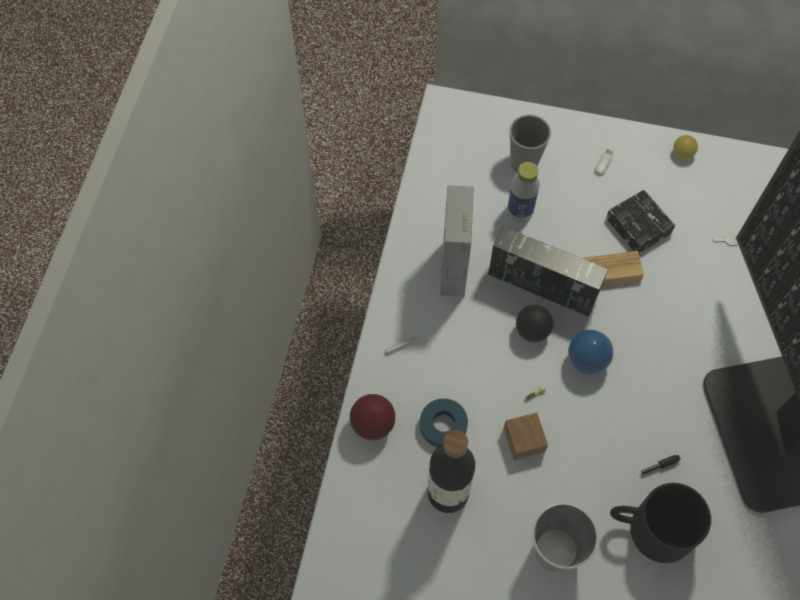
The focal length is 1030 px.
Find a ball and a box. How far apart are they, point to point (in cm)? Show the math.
Ball: at (534, 323), depth: about 152.3 cm
Box: at (640, 221), depth: about 162.9 cm
Offset in the image plane: about 24.1 cm
Depth offset = 162.9 - 152.3 = 10.6 cm
Straight-line distance = sqrt(offset in the image plane^2 + depth offset^2) = sqrt(24.1^2 + 10.6^2) = 26.3 cm
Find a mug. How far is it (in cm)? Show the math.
Position in the image: (668, 522)
Edge pixels: (634, 543), (697, 492)
Size in pixels = sqrt((697 - 634)^2 + (543 - 492)^2) = 81 px
Physical size: about 11.1 cm
Distance = focal length * physical size / size in pixels = 1030 * 11.1 / 81 = 141.1 cm
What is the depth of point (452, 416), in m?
1.50
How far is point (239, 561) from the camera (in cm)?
207.0
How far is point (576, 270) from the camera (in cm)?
151.6
